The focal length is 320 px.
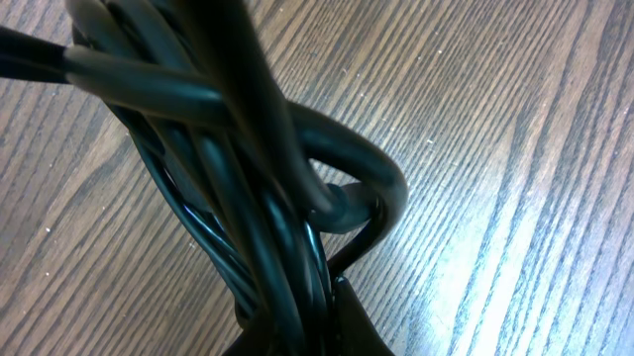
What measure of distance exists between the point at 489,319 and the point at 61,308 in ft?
0.632

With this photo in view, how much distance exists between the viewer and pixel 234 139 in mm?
69

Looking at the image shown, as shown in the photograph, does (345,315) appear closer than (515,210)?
Yes

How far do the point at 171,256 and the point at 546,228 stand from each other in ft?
0.562

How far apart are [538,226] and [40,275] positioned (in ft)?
0.744

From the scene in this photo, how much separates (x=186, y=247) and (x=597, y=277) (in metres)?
0.188

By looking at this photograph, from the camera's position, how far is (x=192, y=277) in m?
0.144

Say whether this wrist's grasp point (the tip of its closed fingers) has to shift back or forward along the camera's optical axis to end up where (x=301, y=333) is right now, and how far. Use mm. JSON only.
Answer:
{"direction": "back", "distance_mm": 20}

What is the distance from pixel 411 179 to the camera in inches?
5.78

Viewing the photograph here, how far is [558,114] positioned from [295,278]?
0.149 metres

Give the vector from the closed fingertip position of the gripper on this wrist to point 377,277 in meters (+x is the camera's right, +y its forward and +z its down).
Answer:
(0.028, 0.050, 0.011)

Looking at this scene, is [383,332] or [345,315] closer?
[345,315]

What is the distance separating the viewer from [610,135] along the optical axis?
5.88 inches

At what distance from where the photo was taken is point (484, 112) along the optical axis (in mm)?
149

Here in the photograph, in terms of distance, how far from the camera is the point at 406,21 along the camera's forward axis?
0.150 metres

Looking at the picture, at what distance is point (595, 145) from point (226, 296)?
18.4 centimetres

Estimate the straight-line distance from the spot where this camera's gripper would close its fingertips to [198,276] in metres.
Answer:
0.072

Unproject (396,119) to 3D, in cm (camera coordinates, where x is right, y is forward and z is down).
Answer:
(3.6, 14.8, -2.7)

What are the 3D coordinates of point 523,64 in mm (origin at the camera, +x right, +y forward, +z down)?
(97, 150, -54)

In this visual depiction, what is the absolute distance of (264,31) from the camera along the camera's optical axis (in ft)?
0.488

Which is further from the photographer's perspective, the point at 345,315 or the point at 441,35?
the point at 441,35

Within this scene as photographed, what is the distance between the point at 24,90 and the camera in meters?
0.146

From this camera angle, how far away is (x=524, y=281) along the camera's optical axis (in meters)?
0.146

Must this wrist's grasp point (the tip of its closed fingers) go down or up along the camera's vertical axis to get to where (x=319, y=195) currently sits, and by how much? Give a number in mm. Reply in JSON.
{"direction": "up", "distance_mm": 30}

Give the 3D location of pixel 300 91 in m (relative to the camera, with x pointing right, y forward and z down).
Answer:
(-0.008, 0.148, -0.040)
